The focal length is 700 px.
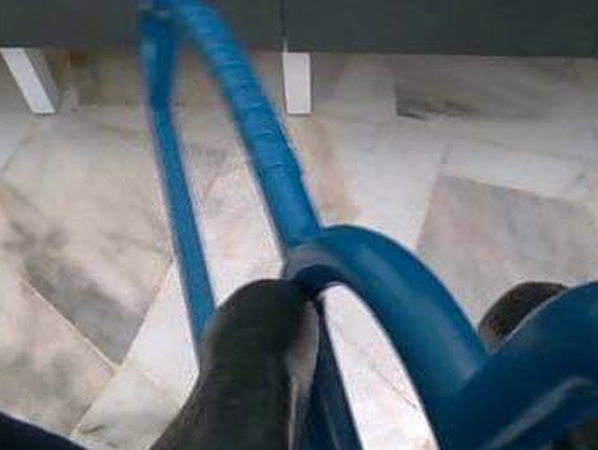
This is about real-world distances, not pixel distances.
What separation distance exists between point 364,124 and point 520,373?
0.980 meters

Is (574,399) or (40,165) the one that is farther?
(40,165)

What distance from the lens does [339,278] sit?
0.091 m

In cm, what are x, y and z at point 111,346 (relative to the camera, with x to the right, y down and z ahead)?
(-22.8, 15.1, 86.6)

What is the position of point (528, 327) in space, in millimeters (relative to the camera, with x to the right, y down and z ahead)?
(22, 10, 64)

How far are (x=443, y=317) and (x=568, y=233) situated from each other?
0.907 m

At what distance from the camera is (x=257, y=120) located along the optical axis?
12.9 cm

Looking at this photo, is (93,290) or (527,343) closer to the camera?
(527,343)

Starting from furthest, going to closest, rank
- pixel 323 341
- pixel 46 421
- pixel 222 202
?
pixel 222 202 > pixel 46 421 > pixel 323 341

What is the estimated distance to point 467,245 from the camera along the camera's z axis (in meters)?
0.909

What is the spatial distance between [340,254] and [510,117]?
3.250ft

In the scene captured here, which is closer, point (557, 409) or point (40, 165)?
point (557, 409)

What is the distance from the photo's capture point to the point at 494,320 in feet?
0.270

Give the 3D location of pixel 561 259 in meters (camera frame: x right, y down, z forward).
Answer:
(0.347, 0.045, 0.891)

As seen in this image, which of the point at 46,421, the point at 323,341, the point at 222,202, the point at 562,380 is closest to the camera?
the point at 562,380

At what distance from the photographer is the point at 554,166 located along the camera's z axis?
0.968 m

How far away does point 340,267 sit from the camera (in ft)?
0.292

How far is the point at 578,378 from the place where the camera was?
2.42 inches

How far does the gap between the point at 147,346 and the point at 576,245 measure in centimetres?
56.9

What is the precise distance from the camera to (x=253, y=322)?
8.2 cm

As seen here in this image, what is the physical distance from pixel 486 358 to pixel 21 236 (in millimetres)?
977

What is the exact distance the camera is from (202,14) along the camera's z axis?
160 mm

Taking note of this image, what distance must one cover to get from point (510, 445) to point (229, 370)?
0.029m
